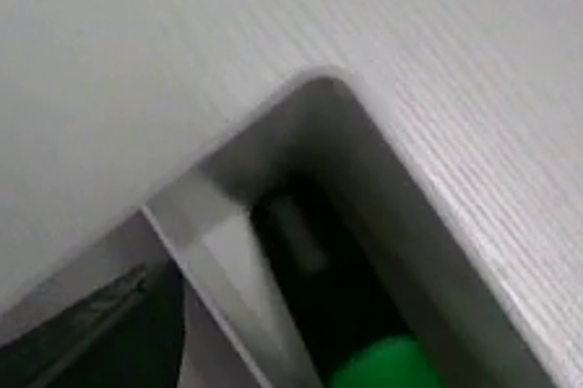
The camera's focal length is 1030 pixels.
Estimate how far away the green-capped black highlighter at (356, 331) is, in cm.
27.3
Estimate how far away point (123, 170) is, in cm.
32.4
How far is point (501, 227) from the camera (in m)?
0.338
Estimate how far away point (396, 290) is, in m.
0.280
